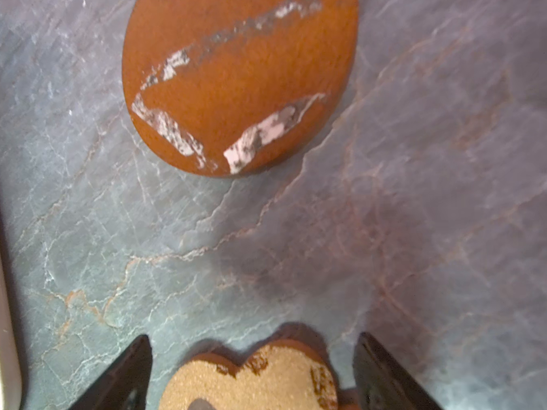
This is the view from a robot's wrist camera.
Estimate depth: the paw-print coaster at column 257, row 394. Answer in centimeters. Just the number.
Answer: 11.2
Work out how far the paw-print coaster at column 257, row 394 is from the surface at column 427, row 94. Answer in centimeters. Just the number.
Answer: 12.6
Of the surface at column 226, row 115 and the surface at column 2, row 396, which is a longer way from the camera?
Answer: surface at column 2, row 396
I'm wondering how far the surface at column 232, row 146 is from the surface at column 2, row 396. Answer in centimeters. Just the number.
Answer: 18.1
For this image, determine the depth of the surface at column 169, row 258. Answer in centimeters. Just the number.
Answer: 13.0
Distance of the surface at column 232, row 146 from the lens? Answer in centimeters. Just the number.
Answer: 11.1
